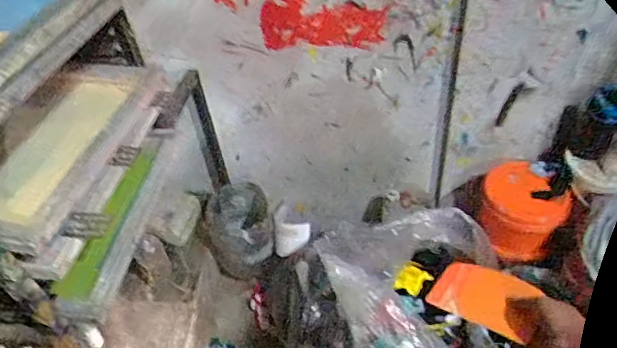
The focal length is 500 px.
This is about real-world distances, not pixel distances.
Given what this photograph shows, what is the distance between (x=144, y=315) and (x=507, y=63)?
51.54 inches

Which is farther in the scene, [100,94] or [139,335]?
[139,335]

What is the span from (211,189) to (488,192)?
0.949 metres

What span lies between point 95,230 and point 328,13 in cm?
82.1

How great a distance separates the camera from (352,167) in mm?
1664

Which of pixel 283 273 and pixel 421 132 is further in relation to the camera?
pixel 283 273

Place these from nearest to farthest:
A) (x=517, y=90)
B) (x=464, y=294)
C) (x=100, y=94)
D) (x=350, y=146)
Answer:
(x=464, y=294), (x=100, y=94), (x=517, y=90), (x=350, y=146)

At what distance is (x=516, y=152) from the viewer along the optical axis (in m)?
1.406

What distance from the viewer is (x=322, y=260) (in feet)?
4.456

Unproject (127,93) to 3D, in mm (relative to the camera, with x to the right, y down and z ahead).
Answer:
(-371, -166, 1029)

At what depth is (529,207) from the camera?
4.248ft

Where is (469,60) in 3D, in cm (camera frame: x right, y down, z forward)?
(39.9, -27.9, 123.9)

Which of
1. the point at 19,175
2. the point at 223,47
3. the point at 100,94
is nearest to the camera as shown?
the point at 19,175

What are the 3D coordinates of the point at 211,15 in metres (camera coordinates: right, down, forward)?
(-0.271, -0.442, 1.398)

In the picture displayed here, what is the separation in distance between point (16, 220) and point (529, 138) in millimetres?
1226

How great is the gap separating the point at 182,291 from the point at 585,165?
4.163ft

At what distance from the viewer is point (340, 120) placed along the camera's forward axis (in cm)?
153.5

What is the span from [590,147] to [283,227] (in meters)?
0.911

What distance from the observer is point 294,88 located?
152.1cm

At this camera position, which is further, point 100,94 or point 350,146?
point 350,146

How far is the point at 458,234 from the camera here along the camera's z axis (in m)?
1.329

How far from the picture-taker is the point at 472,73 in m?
1.263

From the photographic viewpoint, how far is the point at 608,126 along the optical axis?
1.184m
